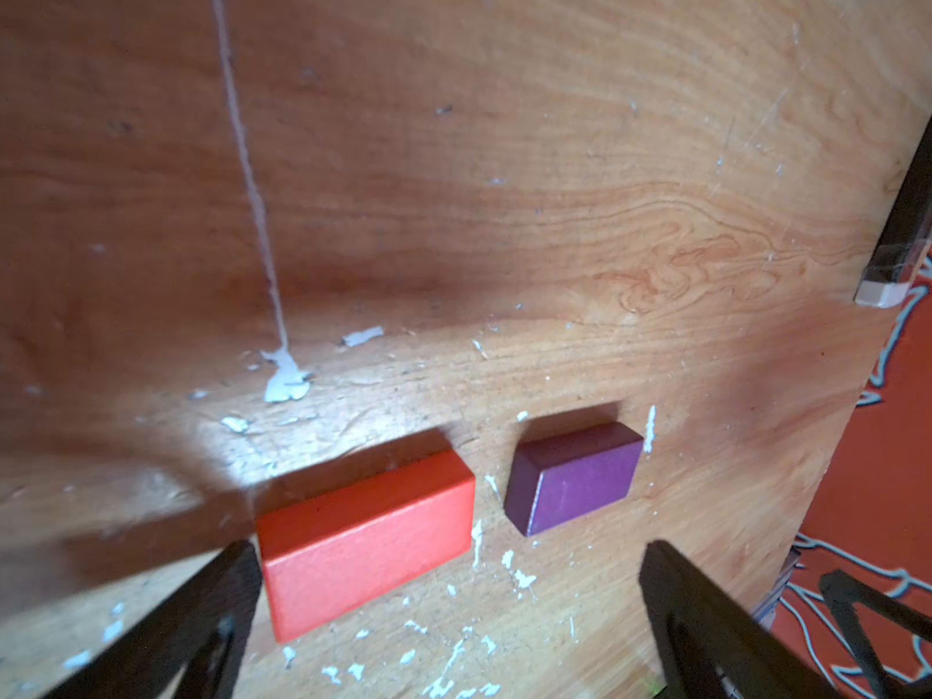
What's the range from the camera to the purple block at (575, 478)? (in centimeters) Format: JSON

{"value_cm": 14.6}

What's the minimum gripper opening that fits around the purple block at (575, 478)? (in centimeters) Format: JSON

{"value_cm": 3.4}

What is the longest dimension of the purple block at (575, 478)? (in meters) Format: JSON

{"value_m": 0.063}

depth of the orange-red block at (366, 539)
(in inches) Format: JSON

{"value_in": 4.0}

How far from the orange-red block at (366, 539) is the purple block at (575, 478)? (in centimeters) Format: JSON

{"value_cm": 8.1}

